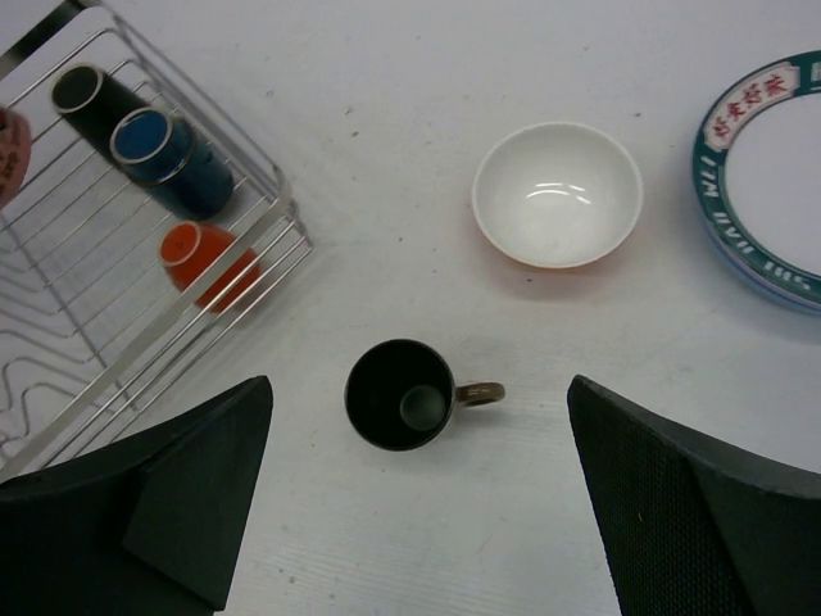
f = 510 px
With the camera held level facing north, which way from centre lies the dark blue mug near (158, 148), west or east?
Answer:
West
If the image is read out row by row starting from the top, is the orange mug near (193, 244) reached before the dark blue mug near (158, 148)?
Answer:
No
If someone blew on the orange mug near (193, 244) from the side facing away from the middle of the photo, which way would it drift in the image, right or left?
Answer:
Right
